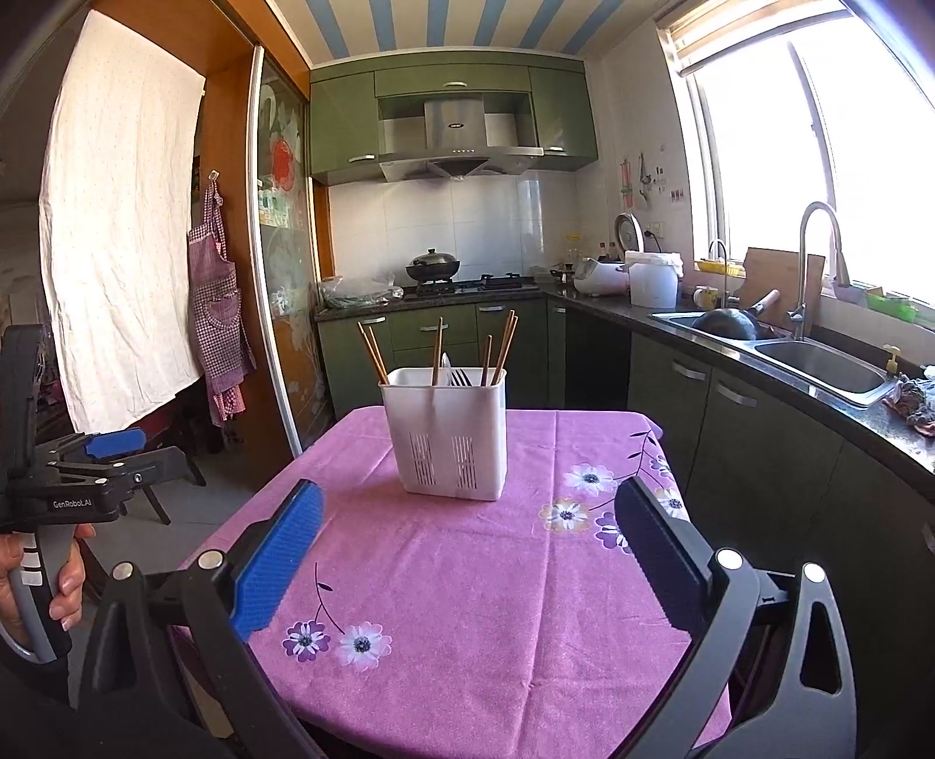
1. If the wrist turned the camera away from the apron, would it be turning right or left?
right
2. If the image is split into two equal columns numbered 0 and 1 from the right, which holds the apron, column 0 or column 1?
column 1
